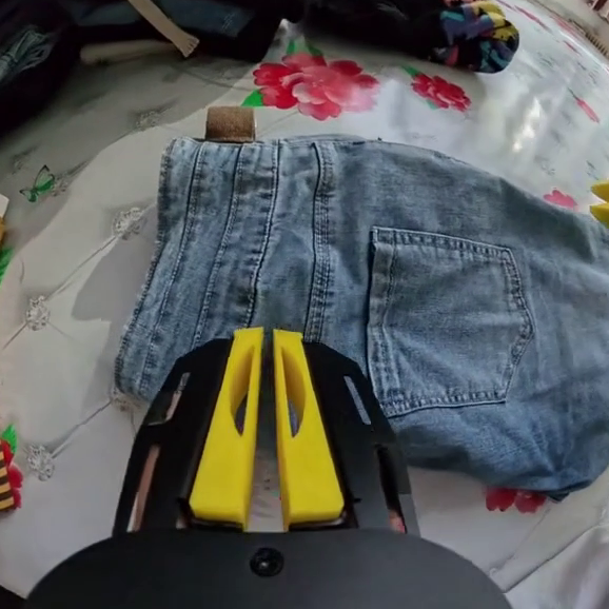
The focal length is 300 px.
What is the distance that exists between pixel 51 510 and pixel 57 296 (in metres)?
0.191

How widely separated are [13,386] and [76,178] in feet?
0.714

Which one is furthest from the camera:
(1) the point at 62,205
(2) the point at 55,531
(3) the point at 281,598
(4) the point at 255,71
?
(4) the point at 255,71

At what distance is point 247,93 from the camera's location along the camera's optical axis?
0.925 ft

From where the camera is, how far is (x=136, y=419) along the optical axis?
182 mm

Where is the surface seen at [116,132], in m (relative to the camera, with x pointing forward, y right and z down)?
(0.258, -0.201, -0.198)

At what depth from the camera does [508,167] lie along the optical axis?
283 millimetres

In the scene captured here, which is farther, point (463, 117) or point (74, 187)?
point (463, 117)

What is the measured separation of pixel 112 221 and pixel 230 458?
0.818ft

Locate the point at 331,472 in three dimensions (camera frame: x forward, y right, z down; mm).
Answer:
(67, 8, 42)

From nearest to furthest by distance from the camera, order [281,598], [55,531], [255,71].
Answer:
[281,598]
[55,531]
[255,71]

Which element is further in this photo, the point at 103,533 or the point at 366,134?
the point at 366,134

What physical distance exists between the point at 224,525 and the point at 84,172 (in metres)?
0.340

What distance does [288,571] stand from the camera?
4.0 cm

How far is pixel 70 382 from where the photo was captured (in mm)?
185

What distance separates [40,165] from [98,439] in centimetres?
32.1

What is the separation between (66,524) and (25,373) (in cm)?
13.8

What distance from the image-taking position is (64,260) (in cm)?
21.3

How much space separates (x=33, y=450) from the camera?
16.5 cm

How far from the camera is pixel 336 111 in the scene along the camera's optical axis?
281 mm

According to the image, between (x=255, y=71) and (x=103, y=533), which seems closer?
(x=103, y=533)

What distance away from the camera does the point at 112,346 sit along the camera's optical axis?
198 millimetres

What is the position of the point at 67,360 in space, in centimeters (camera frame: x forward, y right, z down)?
(19.0, -19.2, 4.2)
